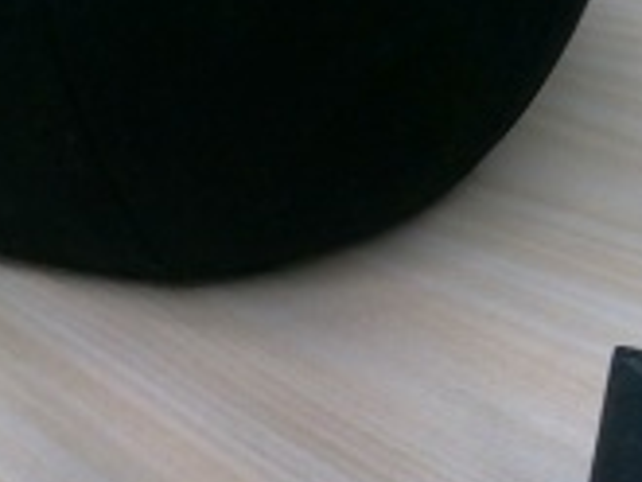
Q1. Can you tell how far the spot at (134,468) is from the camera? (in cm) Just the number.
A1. 14.7

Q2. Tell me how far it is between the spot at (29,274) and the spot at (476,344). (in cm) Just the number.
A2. 9.7

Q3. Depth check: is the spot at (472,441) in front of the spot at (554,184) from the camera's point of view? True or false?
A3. true

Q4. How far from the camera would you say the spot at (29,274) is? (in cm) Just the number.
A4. 18.4

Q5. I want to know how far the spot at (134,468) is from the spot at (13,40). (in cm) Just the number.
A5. 7.6

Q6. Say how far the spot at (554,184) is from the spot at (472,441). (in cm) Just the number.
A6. 7.1

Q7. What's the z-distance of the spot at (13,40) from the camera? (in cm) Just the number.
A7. 12.4

